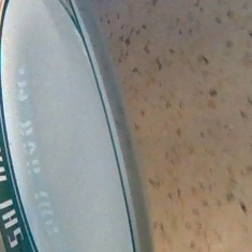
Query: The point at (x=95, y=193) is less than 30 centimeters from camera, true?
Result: Yes.
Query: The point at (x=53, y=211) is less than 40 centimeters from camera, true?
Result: Yes.
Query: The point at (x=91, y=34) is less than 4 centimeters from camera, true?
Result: No.
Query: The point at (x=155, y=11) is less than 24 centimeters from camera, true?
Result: Yes.
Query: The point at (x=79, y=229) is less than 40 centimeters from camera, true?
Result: Yes.
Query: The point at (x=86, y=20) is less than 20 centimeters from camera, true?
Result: Yes.
